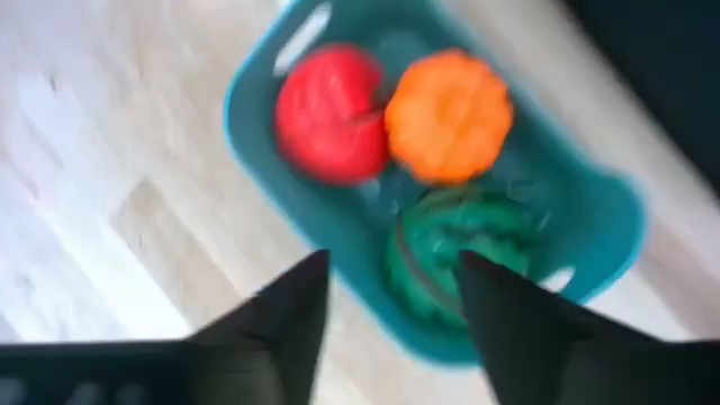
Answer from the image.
Does the hand's line of travel pass the teal container at (x=574, y=214) at a distance of 4 centimetres or less? Answer yes or no.
no
Determine the axial distance between the fingertips and the teal container at (x=574, y=214).
4.9 centimetres
